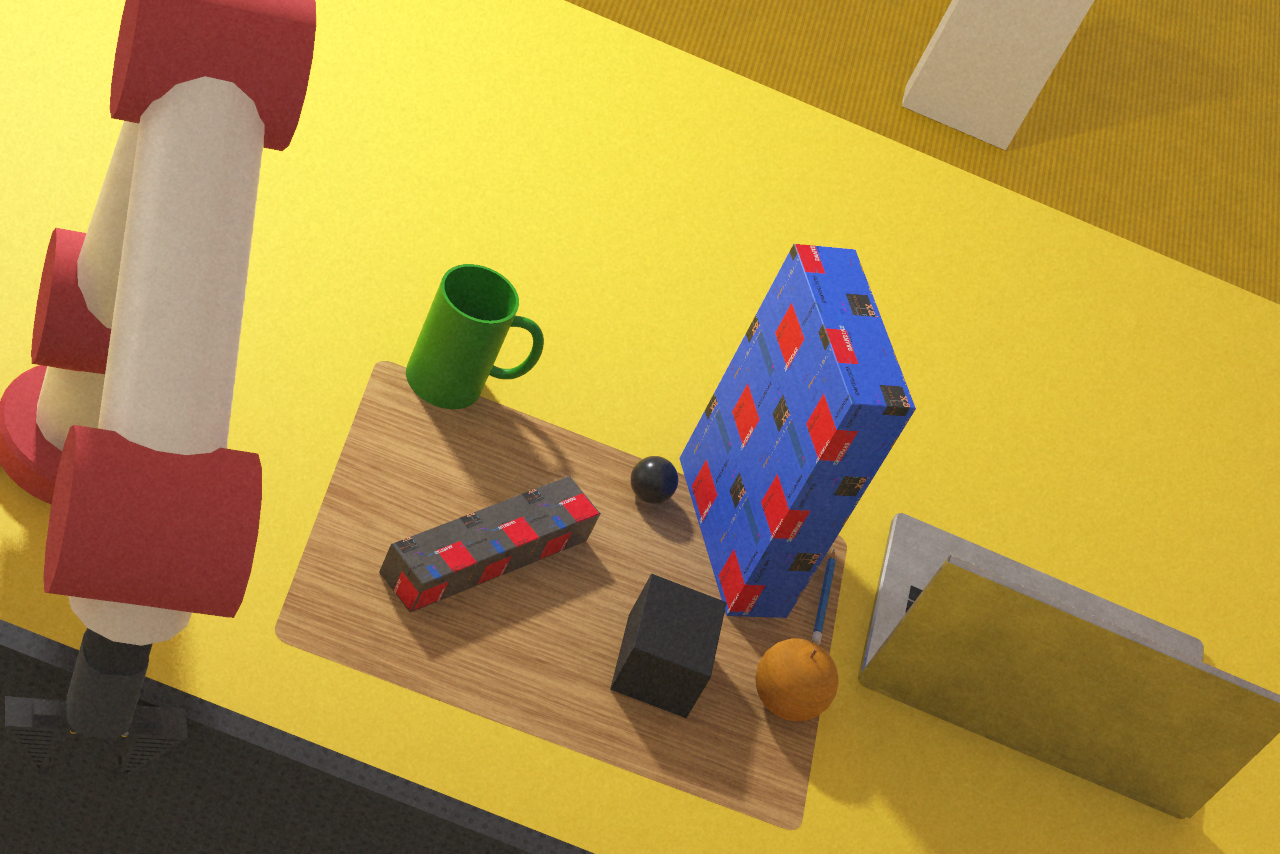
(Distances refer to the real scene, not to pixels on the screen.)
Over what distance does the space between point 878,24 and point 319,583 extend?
272.8 cm

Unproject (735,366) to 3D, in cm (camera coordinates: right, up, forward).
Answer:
(8.4, 5.3, 225.5)

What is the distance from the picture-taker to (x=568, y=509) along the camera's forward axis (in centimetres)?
220.9

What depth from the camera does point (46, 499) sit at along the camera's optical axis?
2065 millimetres

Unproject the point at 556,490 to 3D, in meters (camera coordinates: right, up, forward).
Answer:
(-0.072, -0.055, 2.219)

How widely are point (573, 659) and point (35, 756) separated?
1.766ft

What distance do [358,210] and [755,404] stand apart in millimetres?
463

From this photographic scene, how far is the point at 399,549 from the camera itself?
211.4cm

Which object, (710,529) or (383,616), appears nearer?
(383,616)

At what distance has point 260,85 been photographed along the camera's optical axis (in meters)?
1.680

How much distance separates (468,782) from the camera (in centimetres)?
203.0

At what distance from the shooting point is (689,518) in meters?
2.308

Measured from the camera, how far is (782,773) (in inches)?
84.50

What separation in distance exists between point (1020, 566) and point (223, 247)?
3.292ft

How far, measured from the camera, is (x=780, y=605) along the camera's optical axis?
2.249 meters

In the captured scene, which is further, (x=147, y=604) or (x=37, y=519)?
(x=37, y=519)

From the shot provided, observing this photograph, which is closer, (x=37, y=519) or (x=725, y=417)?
(x=37, y=519)
